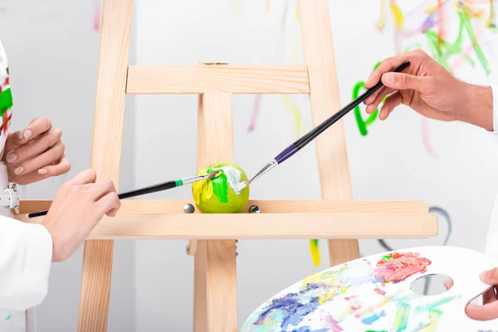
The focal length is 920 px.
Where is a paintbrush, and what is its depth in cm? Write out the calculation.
Pixel: (149, 189)
Edges: (26, 216), (221, 171)
Span in the image = sqrt((221 - 26)^2 + (216 - 171)^2) = 200 px
True span: about 25.8 cm
Distance = focal length * true span / span in the image = 920 * 25.8 / 200 = 118.7 cm
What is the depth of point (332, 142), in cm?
137.6
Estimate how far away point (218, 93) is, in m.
1.377
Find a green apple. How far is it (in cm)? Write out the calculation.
Pixel: (221, 190)
Edges: (195, 202), (246, 178)
Span in the image = sqrt((246 - 195)^2 + (202 - 178)^2) = 56 px
True span: about 7.6 cm
Distance = focal length * true span / span in the image = 920 * 7.6 / 56 = 124.9 cm
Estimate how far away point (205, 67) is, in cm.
139.0
